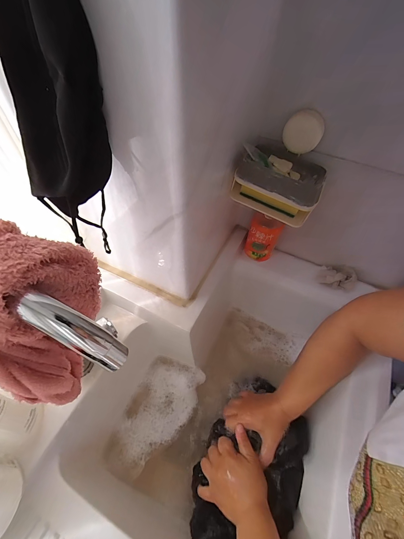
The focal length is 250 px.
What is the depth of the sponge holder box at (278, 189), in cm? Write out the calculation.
Opposite edges: (235, 160), (319, 200)
Real size ≈ 14.5 cm
Size in the image = √((319 - 235)² + (200 - 160)²) = 93 px
Distance = focal length × real size / size in the image = 250 × 14.5 / 93 = 39.0 cm
